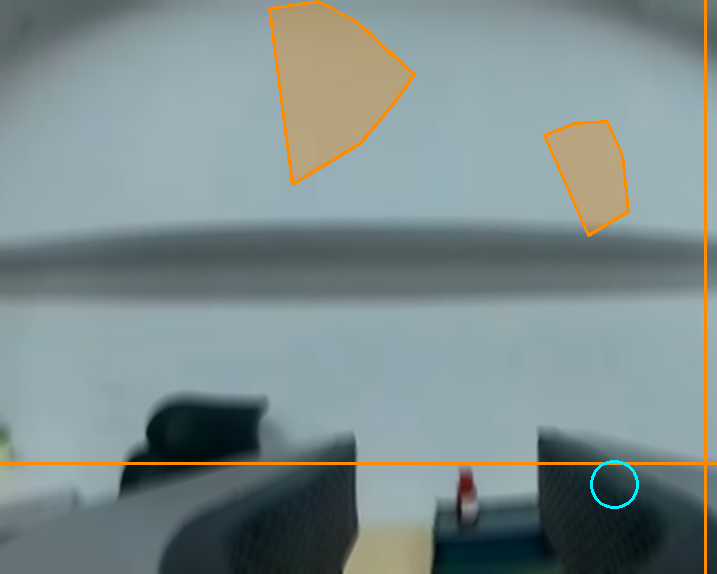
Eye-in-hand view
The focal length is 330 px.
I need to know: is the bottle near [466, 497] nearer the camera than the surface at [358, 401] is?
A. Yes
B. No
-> A.
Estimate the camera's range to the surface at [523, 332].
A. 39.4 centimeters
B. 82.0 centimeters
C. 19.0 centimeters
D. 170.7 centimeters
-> B.
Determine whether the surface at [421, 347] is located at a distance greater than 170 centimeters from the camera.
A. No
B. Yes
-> A.
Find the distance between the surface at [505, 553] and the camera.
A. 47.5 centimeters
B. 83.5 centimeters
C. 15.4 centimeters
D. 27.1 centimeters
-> A.
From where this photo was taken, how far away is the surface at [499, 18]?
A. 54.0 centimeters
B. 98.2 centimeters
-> B.
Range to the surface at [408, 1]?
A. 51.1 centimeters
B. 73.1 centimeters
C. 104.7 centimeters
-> C.
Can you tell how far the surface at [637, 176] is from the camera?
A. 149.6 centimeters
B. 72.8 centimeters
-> B.
